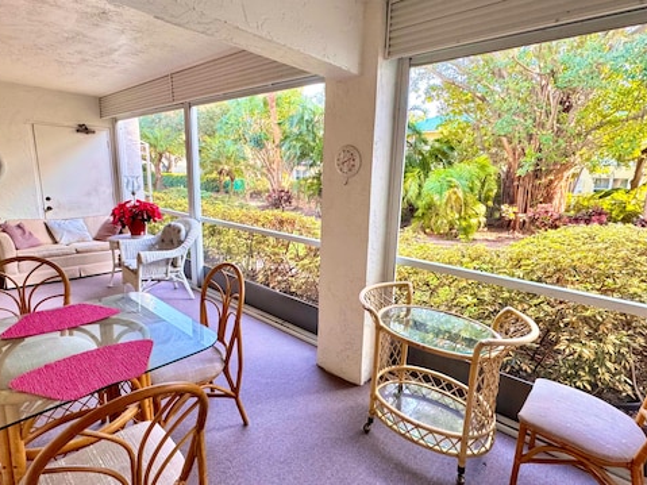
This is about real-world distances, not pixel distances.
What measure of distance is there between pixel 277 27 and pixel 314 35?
0.74ft

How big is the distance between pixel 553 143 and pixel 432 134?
0.64 m

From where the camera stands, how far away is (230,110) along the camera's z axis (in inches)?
148

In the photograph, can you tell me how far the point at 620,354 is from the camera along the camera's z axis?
69.0 inches

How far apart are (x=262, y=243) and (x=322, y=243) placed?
1.35m

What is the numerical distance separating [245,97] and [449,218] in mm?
2286

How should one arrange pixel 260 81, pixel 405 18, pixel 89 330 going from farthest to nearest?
pixel 260 81 > pixel 405 18 > pixel 89 330

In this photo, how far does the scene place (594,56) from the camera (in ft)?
5.38

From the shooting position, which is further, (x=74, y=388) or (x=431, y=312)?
(x=431, y=312)

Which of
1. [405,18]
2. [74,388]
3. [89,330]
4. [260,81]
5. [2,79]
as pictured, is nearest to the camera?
[74,388]

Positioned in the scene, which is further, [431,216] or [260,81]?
[260,81]

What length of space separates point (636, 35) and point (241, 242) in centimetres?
340

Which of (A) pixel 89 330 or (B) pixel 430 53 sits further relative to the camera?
(B) pixel 430 53

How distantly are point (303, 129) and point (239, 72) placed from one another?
70 centimetres

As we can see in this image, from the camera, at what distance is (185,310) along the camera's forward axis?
363cm

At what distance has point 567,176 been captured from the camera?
1.78 meters

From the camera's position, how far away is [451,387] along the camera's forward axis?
2.16m

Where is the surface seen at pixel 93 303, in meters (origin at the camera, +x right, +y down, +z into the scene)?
(-1.21, 0.32, 1.91)

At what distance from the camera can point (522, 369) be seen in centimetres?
205

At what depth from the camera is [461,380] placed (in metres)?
2.15

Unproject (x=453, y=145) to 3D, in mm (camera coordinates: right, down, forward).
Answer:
(768, -575, 2126)

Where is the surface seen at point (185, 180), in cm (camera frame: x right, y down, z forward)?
(-164, -74, 430)

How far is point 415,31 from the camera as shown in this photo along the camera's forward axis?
75.0 inches
